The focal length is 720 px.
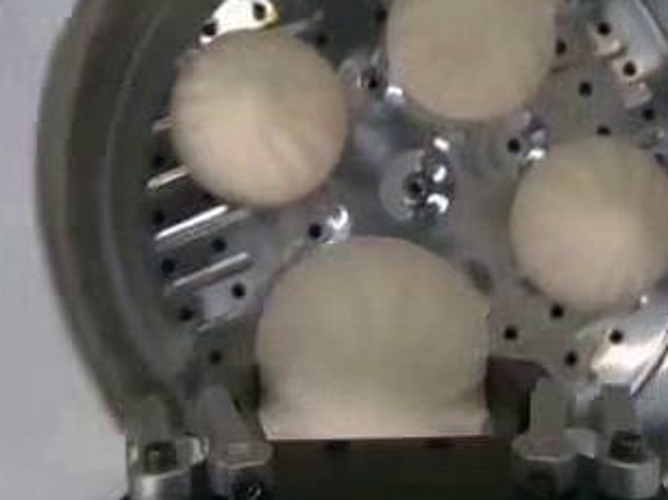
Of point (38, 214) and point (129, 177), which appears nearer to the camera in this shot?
point (38, 214)

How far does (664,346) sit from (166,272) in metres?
0.233

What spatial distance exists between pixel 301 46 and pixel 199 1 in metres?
0.064

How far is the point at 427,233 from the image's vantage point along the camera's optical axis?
1.091ft

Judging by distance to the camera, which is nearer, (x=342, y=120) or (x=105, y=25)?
(x=105, y=25)

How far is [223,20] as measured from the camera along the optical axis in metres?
0.328

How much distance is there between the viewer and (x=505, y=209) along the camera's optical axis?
0.334m

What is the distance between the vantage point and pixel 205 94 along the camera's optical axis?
0.286 metres

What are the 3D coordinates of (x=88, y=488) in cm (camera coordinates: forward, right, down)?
(47.4, -15.9, 15.4)

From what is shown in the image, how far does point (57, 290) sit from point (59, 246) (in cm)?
1.5

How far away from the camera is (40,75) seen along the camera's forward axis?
0.473 metres

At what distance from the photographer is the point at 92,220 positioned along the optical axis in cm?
29.2

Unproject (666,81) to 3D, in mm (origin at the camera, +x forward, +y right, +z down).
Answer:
(329, 157, -79)

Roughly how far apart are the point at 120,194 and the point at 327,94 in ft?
0.341

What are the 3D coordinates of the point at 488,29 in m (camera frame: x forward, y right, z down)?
(0.291, 0.064, -0.091)

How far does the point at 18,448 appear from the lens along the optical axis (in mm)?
472

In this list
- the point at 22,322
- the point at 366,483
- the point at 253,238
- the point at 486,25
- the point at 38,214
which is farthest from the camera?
the point at 22,322

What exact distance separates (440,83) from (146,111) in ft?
0.435

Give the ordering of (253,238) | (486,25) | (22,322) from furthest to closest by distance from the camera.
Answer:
(22,322) > (253,238) > (486,25)

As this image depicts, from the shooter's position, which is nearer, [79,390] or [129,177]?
[129,177]

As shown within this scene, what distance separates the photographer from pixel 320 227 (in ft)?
1.082

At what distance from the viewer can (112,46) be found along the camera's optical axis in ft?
0.934

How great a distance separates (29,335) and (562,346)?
0.334 meters
